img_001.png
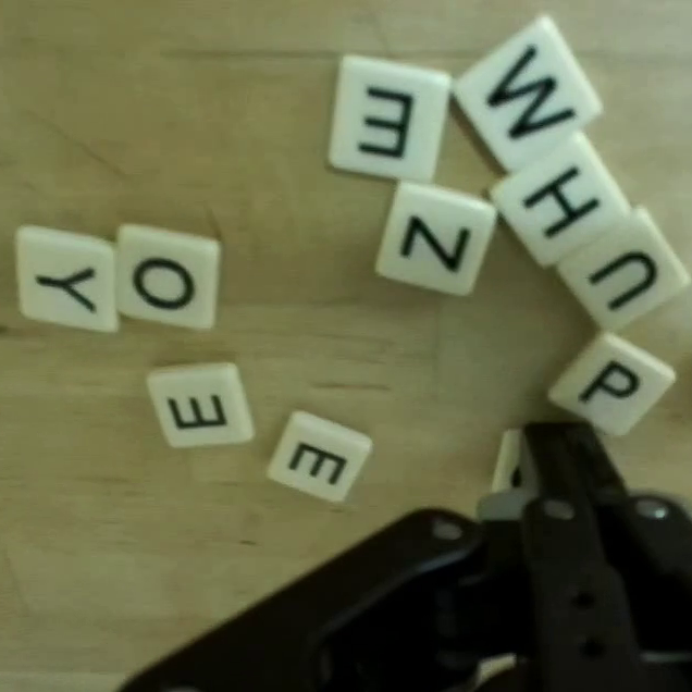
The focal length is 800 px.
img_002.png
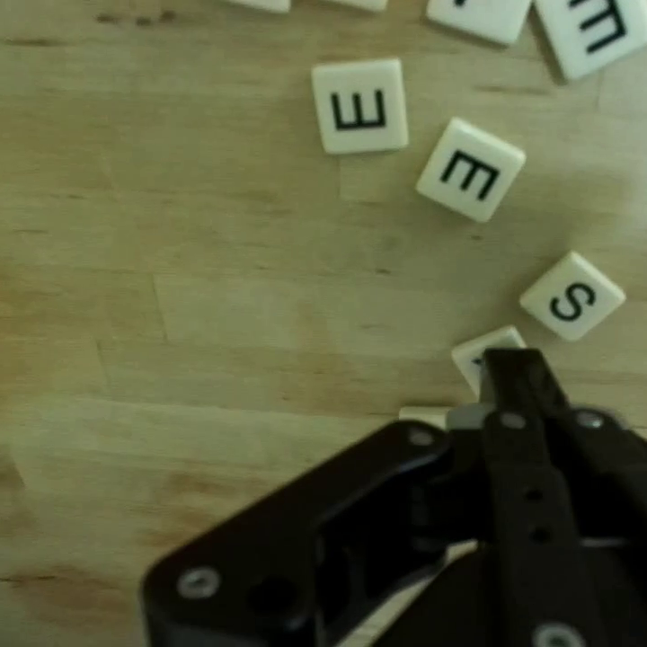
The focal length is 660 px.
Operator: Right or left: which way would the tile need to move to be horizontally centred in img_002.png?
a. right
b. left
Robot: b
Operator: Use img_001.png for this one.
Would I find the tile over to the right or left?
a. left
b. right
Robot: b
